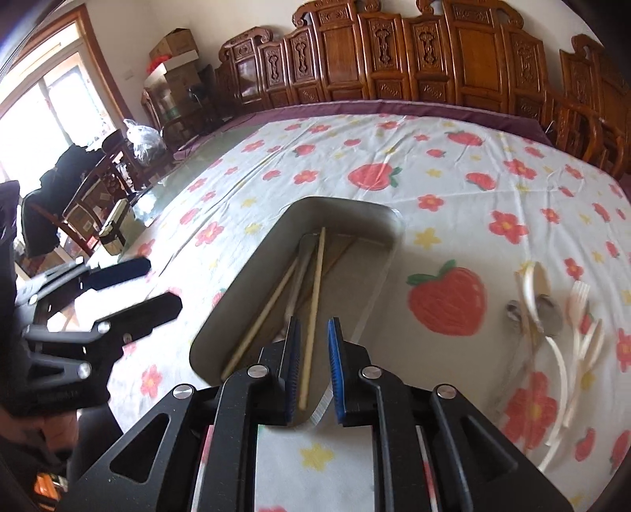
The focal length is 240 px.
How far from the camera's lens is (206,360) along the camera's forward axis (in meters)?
0.185

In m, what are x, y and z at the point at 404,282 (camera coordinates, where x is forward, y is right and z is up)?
(0.224, 0.088, -0.017)

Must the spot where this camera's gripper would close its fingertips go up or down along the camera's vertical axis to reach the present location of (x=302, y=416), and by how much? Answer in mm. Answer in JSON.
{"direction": "down", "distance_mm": 87}

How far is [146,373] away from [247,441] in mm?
275

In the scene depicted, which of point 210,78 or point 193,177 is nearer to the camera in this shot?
point 193,177

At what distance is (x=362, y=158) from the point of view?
39.0cm

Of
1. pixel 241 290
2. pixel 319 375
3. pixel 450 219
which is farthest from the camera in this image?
pixel 450 219

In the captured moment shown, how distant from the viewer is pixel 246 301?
22.5cm

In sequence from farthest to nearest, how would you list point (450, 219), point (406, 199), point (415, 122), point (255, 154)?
point (255, 154) > point (415, 122) > point (406, 199) > point (450, 219)

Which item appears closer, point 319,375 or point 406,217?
point 319,375

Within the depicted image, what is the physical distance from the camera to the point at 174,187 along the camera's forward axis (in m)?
0.576

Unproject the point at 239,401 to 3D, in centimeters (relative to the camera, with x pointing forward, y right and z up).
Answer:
(6.3, -2.3, -4.2)

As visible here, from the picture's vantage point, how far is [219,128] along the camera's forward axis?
4.417 feet

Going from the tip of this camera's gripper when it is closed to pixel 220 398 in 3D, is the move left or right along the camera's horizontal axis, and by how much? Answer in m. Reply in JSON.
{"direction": "left", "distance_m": 0.033}

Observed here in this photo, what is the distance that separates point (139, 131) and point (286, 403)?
6.501 feet

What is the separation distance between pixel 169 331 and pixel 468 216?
1.311 feet

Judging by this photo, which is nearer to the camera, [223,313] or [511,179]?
[223,313]

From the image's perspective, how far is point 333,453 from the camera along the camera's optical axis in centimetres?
14.6

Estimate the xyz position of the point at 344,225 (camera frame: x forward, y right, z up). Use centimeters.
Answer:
(26.6, 3.4, 4.5)

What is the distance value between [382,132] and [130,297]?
0.581 meters

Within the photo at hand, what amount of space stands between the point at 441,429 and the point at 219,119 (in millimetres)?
1955

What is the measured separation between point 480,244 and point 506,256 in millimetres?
34

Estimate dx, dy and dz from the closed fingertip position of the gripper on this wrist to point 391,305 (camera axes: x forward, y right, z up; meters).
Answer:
(0.085, 0.070, 0.000)

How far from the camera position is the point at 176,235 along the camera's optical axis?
398 millimetres

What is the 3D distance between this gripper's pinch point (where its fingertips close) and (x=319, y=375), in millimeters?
83

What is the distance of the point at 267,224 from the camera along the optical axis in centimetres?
33.5

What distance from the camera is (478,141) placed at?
0.358 m
